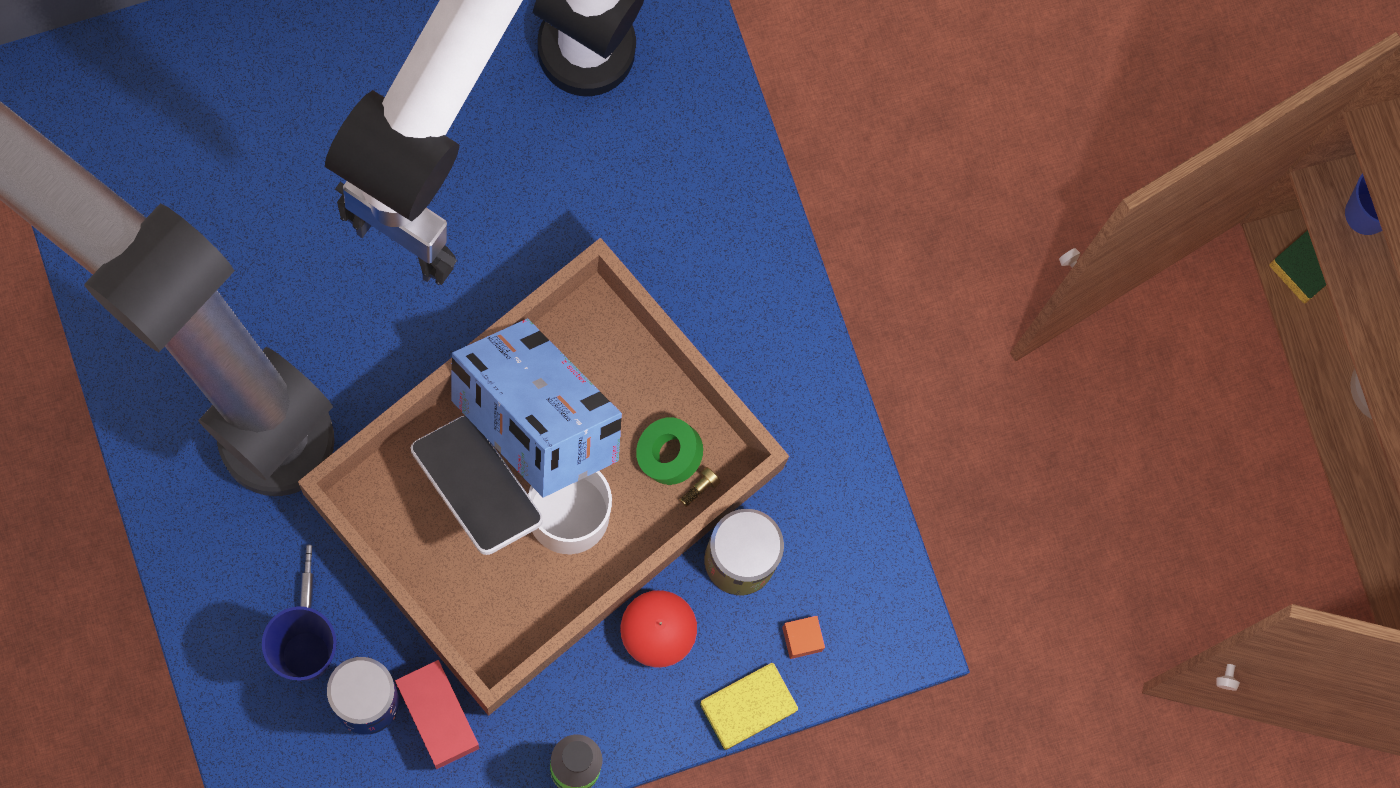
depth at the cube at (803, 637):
3.0 metres
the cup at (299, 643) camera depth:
3.0 metres
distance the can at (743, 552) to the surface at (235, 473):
0.5 metres
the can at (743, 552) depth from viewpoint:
3.0 metres
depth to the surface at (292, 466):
3.0 metres
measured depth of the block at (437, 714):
3.0 metres
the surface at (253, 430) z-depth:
2.9 metres
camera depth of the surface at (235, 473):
3.0 metres
